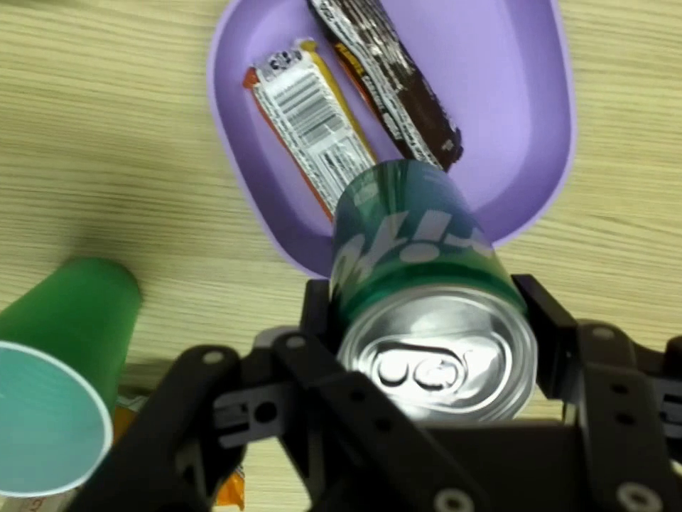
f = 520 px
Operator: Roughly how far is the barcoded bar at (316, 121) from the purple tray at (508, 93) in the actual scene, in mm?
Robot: ~117mm
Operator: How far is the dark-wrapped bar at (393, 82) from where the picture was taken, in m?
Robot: ~0.266m
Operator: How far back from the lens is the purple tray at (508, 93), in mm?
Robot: ~305mm
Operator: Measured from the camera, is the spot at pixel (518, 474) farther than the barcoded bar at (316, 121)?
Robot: no
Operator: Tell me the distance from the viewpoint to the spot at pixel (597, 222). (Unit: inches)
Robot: ~13.7in
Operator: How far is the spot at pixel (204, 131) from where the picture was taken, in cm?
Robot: ~30.1cm
